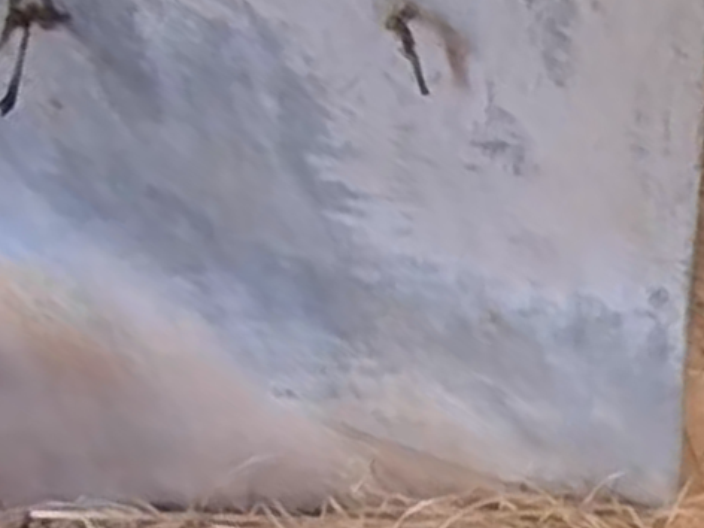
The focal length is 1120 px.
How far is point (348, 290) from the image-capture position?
0.871 meters

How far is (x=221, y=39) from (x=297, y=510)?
0.490 metres

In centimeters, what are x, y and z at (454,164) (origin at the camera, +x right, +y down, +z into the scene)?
(7.3, -6.8, 77.0)

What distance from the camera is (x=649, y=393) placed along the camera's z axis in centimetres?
87.1

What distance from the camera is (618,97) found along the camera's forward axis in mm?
701

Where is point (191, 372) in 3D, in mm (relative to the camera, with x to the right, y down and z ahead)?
(-131, 93, 988)

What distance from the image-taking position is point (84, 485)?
3.746 ft

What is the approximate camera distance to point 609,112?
0.708 m

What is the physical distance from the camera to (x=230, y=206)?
0.841m

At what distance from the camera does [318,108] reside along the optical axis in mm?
764

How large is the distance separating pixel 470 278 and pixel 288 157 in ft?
0.537

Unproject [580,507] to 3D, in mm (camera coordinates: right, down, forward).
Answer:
(205, 217, 968)

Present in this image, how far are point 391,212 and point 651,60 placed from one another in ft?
0.738

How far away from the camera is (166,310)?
0.941 meters

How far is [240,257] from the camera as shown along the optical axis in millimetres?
873
